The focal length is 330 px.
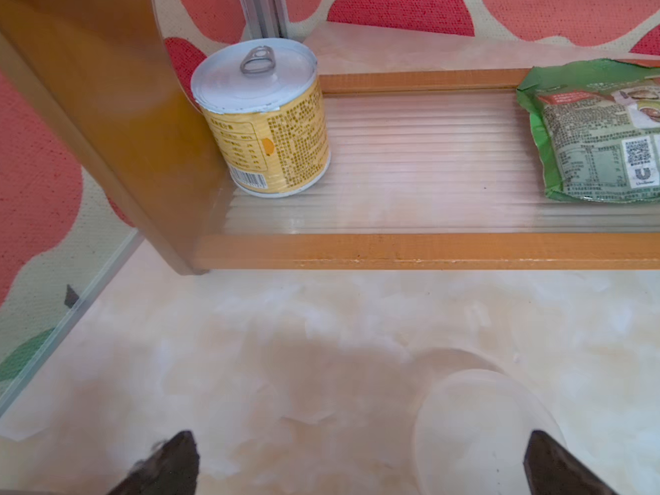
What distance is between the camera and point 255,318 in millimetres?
202

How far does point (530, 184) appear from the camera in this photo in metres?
0.226

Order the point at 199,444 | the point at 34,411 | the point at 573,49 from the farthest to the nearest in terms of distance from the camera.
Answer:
the point at 573,49 > the point at 34,411 > the point at 199,444

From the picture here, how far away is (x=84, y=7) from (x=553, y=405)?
258 millimetres

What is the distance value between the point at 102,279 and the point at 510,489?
26.5 centimetres

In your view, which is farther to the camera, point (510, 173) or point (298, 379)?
point (510, 173)

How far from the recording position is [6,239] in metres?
0.247

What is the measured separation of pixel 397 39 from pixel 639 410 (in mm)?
380

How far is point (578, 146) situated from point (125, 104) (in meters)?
0.249

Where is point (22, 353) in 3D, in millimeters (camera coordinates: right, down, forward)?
(-205, 68, 245)

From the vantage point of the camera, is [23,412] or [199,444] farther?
[23,412]

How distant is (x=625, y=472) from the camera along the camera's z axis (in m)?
0.134

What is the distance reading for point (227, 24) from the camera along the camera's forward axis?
1.301 ft

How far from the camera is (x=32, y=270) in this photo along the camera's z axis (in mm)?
262

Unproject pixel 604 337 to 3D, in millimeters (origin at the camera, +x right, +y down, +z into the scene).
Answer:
(150, 46, 166)

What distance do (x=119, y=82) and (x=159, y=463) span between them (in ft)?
0.484

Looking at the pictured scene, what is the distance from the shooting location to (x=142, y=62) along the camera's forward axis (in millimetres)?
173

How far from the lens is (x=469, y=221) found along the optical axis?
21.5cm

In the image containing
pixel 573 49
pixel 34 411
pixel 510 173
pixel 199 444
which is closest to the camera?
pixel 199 444

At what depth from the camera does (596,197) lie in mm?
184

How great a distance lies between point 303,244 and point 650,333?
198 mm

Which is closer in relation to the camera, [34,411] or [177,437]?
[177,437]

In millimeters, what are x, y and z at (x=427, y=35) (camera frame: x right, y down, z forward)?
(112, -225, 377)
